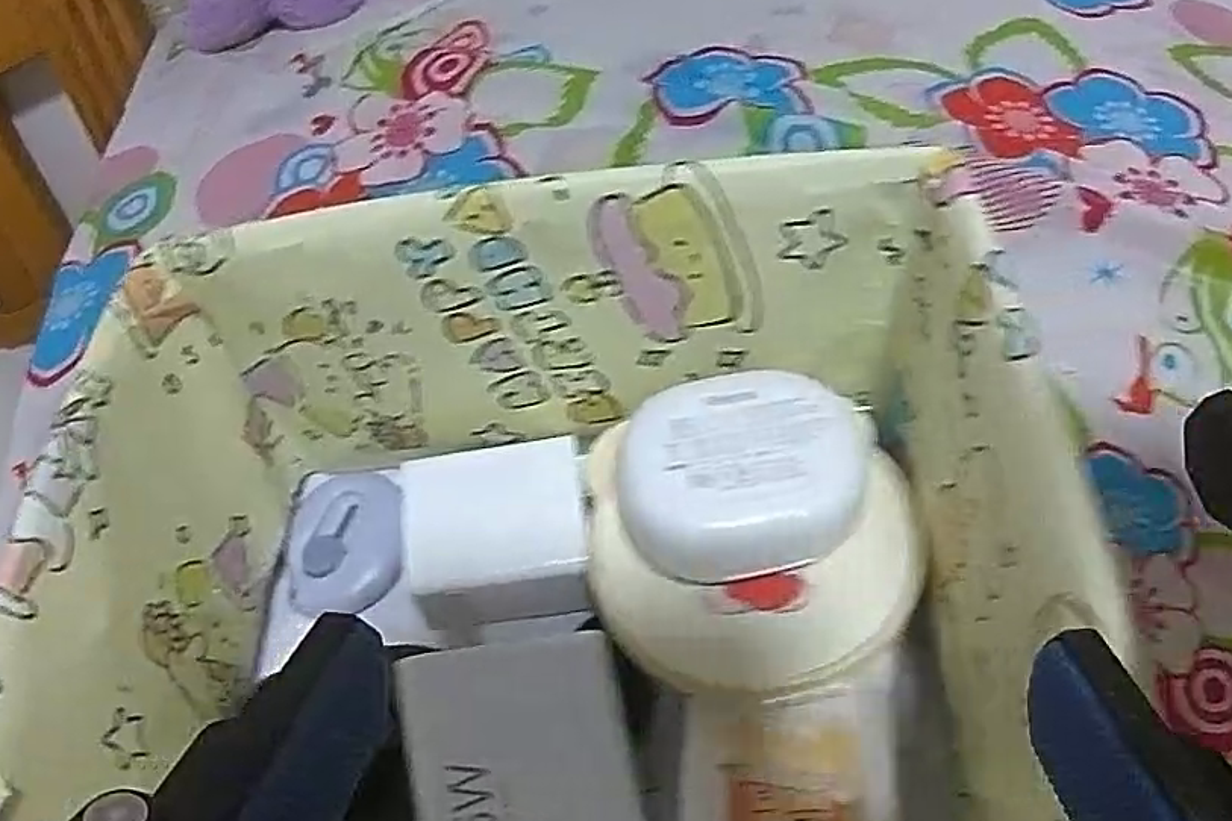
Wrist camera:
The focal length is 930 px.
width of the white lid at (737,476)? A rough figure will do. Tell me briefly. Looks like 5 centimetres.
Of the yellow cartoon-print paper box and the white lid at (737,476), which lies nearer to the camera? Answer in a sentence. The nearer one is the white lid.
